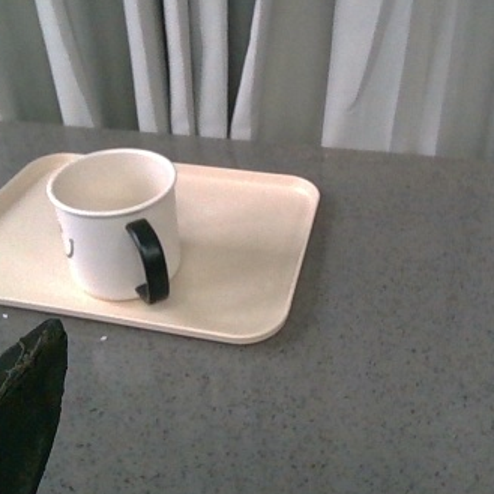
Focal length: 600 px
Operator check: the mug left or right of TCP?
left
Based on this wrist cam shot, is the handle left of where the TCP is now?
yes
How far must the jaws travel forward to reach the level of the mug?
14.0 inches
